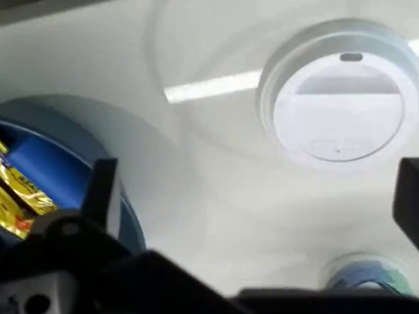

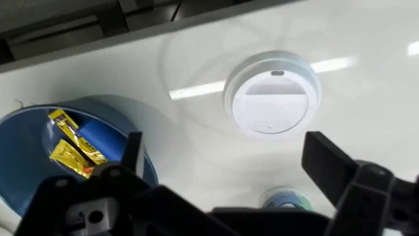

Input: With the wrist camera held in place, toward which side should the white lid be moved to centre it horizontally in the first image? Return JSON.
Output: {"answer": "left"}
